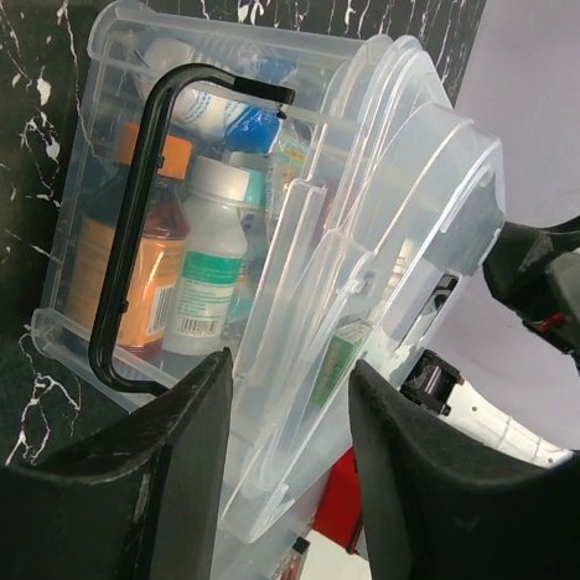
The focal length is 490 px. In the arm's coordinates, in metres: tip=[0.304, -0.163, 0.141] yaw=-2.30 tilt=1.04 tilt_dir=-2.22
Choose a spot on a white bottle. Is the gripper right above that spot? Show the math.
White bottle: pixel (217, 185)
Where the gripper would land: (288, 362)
Offset right in the picture: about 0.049 m (measured parallel to the ground, though from here the point appears left of the landing spot)
Offset up in the picture: about 0.016 m
Picture right, in the arm's axes = (cos(yaw), sin(yaw)) = (cos(-2.30), sin(-2.30)) = (-0.666, -0.746)
Picture up, in the arm's axes = (-sin(yaw), cos(yaw)) = (0.746, -0.666)
Move = offset right * picture right + offset up * picture up = 0.049 * (-0.666, -0.746) + 0.016 * (0.746, -0.666) = (-0.021, -0.047) m
Goal = tip + move = (0.304, -0.163) + (-0.021, -0.047) = (0.283, -0.210) m
Length of the move = sqrt((-0.021)^2 + (-0.047)^2) = 0.051 m
Lined up (within 0.02 m)? 0.051 >= 0.02, so no
